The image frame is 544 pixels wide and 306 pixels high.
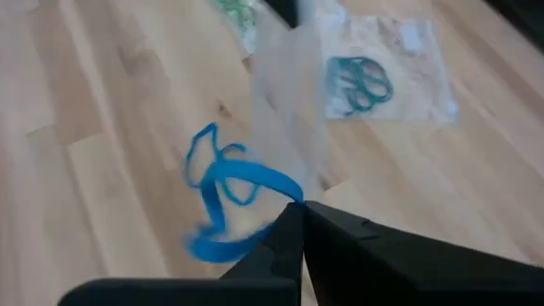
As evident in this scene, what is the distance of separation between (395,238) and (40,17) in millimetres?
525

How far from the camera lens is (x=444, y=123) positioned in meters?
0.36

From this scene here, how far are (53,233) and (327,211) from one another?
31.2cm

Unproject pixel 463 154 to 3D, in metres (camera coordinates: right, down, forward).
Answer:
(0.214, 0.002, 0.342)

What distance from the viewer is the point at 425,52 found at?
0.40 metres

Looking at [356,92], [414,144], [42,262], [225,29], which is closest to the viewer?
[42,262]

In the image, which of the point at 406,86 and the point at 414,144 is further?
the point at 406,86

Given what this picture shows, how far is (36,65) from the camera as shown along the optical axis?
38.2cm

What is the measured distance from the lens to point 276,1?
16.6 cm

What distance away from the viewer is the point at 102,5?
427mm

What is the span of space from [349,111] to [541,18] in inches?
12.04

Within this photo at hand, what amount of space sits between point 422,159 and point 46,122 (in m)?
0.42

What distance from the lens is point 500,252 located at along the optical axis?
298 millimetres

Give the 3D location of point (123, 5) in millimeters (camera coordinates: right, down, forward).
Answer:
(-205, -204, 427)

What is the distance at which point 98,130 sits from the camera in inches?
13.61

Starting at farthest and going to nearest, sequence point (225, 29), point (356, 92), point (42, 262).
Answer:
1. point (225, 29)
2. point (356, 92)
3. point (42, 262)

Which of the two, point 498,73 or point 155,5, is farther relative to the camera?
point 155,5

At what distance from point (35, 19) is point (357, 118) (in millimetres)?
442

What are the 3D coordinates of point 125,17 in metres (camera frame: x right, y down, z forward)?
(-0.198, -0.182, 0.417)

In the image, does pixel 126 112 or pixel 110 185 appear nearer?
pixel 110 185

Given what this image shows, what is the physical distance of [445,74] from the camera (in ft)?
1.27

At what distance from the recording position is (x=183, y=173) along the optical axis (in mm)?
327

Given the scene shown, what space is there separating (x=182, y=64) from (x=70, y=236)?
22.8 centimetres
